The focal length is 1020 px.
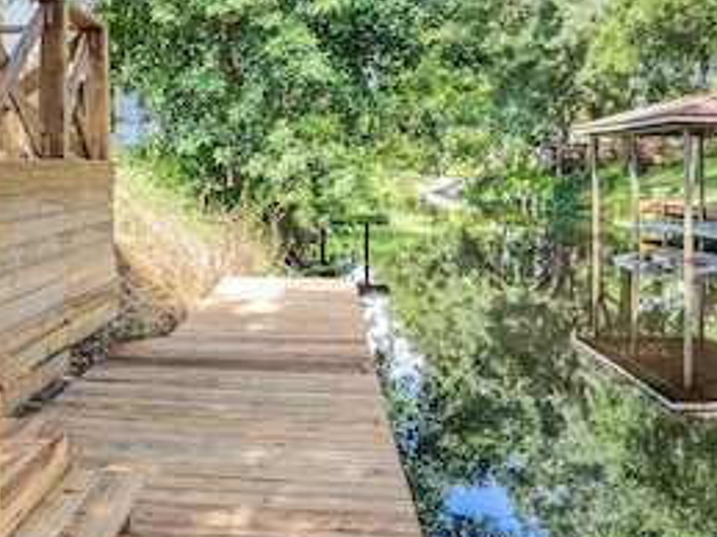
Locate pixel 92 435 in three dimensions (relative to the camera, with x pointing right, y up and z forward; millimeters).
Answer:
(-1235, -787, 4634)

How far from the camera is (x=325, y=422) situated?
5.05 meters

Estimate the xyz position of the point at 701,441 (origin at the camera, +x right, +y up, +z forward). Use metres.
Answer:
(2.11, -1.08, 7.04)

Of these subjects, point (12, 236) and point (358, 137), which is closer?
point (12, 236)

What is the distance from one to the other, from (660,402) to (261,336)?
293 centimetres

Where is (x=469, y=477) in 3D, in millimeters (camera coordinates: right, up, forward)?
(611, -1212, 6215)

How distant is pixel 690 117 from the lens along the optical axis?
44.5ft

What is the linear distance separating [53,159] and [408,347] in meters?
5.06

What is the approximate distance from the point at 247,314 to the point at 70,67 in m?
2.73

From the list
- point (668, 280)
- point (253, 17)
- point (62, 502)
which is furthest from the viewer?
point (668, 280)

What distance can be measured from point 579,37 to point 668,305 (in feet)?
40.3

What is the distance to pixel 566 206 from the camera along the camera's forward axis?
28.4 m

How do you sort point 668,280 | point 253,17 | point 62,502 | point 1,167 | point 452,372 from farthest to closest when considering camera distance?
point 668,280
point 253,17
point 452,372
point 1,167
point 62,502

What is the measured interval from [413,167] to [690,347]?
486 cm

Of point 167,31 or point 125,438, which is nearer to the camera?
point 125,438

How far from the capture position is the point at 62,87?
572 centimetres

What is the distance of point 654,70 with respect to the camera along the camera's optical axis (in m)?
25.4

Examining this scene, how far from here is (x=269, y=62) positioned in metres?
11.5

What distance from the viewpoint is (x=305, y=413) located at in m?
5.20

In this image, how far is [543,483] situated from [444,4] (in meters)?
7.70

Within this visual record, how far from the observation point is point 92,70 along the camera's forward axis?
676 centimetres

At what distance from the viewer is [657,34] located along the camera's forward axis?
64.9ft

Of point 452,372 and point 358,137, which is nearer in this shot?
point 452,372
